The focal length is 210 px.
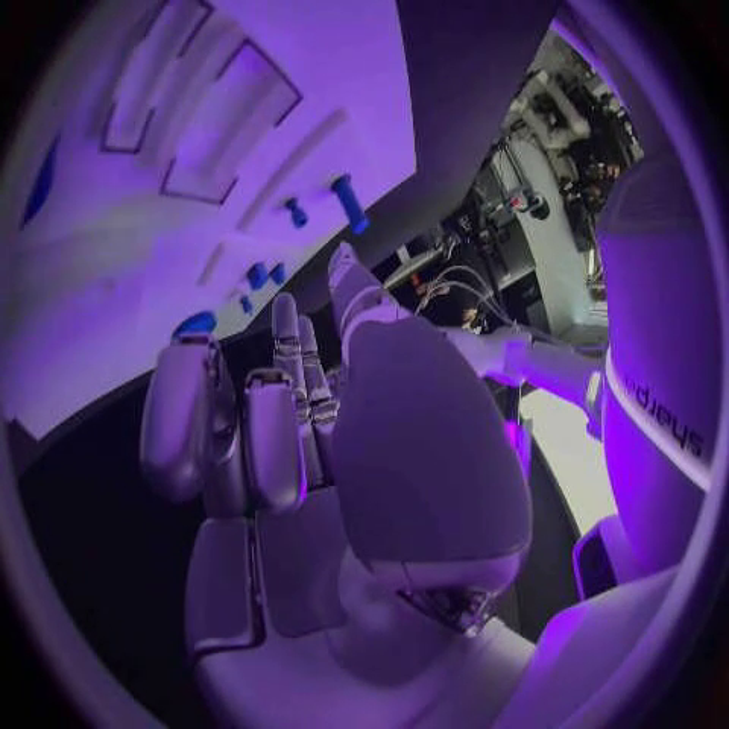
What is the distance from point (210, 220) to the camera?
11.0cm

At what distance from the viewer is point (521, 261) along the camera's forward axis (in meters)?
1.09

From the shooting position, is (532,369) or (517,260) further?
(517,260)

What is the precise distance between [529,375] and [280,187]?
21.63 inches

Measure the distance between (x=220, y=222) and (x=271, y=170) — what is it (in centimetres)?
5.0

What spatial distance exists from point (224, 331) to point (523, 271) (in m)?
1.67

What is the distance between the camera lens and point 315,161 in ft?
0.40

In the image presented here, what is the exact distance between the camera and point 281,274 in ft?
0.78

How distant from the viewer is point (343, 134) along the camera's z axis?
0.11 m

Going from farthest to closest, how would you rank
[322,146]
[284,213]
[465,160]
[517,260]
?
1. [517,260]
2. [465,160]
3. [284,213]
4. [322,146]

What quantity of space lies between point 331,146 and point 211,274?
143 millimetres

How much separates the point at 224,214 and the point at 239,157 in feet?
0.18

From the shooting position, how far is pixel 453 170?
0.901 ft

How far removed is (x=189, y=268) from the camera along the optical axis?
131 mm

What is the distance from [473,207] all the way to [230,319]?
71.3 centimetres

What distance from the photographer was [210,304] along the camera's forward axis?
0.20 metres

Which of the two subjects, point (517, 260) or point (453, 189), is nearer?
point (453, 189)

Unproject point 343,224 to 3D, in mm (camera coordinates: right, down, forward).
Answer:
(-22, -154, 257)

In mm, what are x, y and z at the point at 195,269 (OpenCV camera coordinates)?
(-146, -66, 138)

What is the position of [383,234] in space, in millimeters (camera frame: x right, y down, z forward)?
(51, -226, 415)

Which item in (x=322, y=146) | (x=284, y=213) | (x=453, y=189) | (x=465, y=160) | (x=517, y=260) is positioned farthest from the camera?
(x=517, y=260)

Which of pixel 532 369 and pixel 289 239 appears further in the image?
pixel 532 369

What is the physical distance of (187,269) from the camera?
130 millimetres
